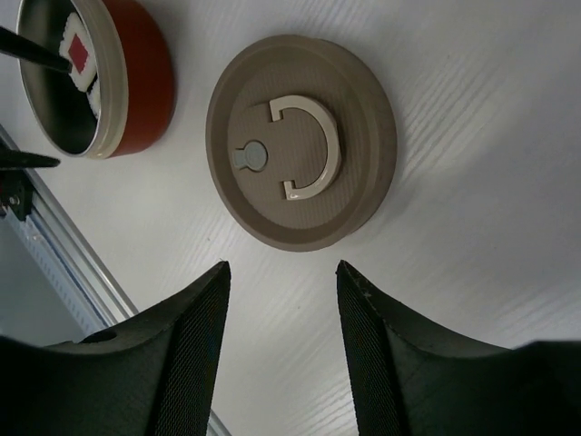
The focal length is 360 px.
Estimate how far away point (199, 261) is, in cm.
28.9
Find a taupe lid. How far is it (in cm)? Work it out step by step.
Position in the image: (301, 141)
Edge pixels: (301, 36), (301, 251)
Size in the image = 251 - 36 = 215 px
Actual size: about 11.2 cm
Distance from the camera = focal length * actual size / size in the image = 360 * 11.2 / 215 = 18.8 cm
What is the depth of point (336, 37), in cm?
17.6
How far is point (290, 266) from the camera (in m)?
0.234
